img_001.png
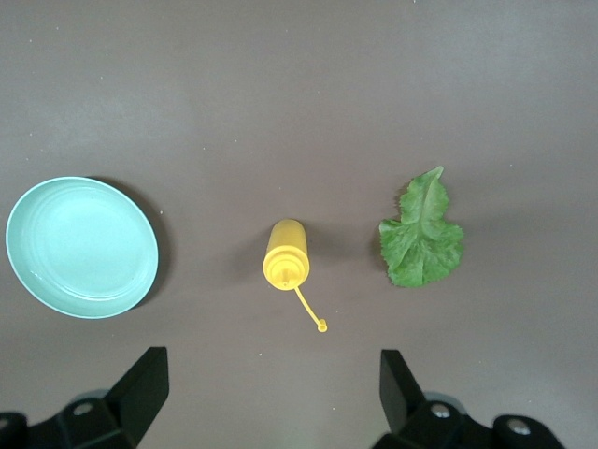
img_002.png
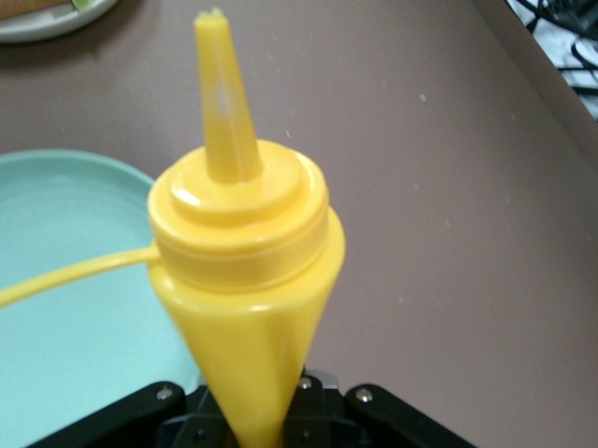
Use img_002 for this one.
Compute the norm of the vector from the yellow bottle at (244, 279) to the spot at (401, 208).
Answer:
My estimate is 21.5 cm.
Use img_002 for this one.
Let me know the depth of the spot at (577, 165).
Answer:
That's 31.1 cm.
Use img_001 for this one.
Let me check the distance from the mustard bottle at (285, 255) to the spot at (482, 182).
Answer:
30.4 cm
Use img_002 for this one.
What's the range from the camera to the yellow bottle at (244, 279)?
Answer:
Close to 8.1 cm.
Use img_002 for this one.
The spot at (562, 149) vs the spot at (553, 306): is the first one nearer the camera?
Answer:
No.
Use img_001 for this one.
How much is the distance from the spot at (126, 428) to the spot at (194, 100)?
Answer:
The distance is about 41.7 cm.
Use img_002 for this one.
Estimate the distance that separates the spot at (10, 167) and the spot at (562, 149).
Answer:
Looks like 42.0 cm.
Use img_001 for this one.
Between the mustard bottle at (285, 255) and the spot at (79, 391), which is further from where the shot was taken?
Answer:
The spot at (79, 391).
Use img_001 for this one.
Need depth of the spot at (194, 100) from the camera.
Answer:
Looks like 45.7 cm.
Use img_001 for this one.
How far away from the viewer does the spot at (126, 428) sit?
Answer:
Depth: 11.5 cm.
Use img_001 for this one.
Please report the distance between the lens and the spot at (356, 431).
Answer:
It's 58.7 cm away.
